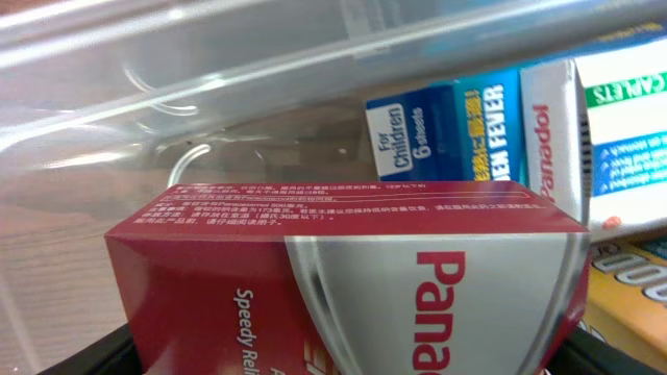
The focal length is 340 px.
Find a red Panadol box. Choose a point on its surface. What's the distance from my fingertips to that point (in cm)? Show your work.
Where the fingertips would meet: pixel (332, 308), depth: about 9.5 cm
Red Panadol box: pixel (316, 279), depth: about 5.8 cm
Forward = object depth - fingertip depth = 5.8 - 9.5 = -3.7 cm
Right of the fingertips: about -0.2 cm
Down from the fingertips: about -1.8 cm
Distance = sqrt(forward^2 + right^2 + down^2) = sqrt((-3.7)^2 + (-0.2)^2 + (-1.8)^2) = 4.1 cm
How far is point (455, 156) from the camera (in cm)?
11.2
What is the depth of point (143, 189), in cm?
14.1
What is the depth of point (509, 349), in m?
0.060
